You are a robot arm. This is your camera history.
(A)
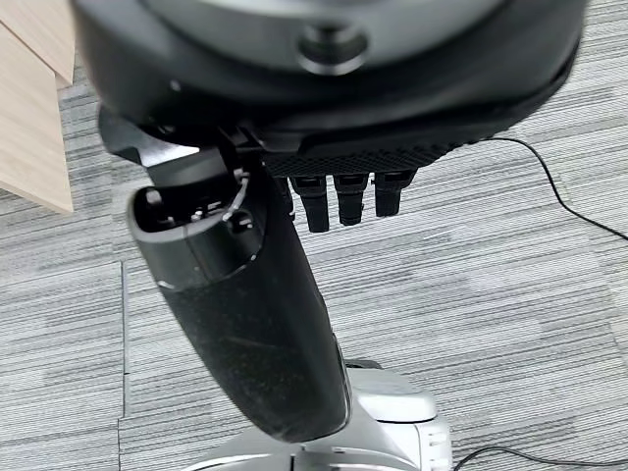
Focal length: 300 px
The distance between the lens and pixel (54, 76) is seven hundred sixty-nine millimetres.
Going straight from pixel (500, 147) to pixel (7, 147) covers one thousand five millimetres.
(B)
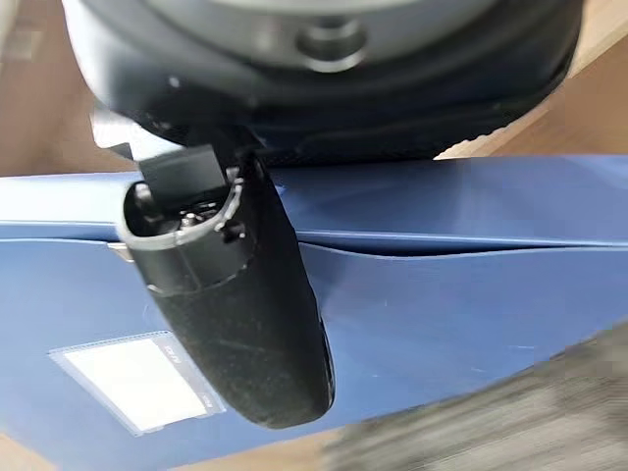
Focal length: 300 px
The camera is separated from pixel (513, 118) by sixty-seven millimetres.
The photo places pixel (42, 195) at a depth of ninety-seven millimetres.
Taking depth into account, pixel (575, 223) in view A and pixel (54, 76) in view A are one thousand two hundred seventy-five millimetres apart.
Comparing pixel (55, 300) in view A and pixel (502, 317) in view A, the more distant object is pixel (55, 300) in view A.
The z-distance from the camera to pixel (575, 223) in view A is five hundred seventy-nine millimetres.
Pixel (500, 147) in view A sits six hundred twenty-nine millimetres from the camera.
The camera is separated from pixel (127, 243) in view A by six hundred fifty-two millimetres.
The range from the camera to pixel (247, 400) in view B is eighty-four millimetres.
